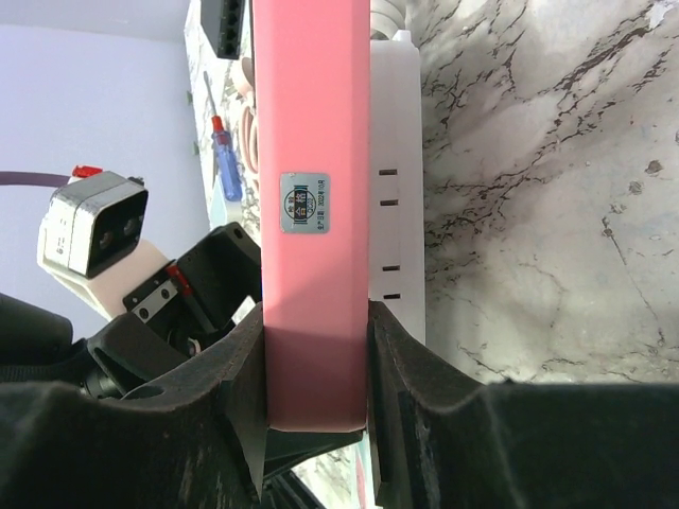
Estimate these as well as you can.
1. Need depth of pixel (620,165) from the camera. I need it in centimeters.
13.5 centimeters
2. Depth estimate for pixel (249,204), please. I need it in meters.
0.514 meters
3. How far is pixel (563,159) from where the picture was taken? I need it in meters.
0.152 meters
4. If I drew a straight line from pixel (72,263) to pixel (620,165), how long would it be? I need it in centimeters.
23.3 centimeters
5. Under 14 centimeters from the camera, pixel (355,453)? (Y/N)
N
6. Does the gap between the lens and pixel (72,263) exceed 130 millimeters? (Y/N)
Y
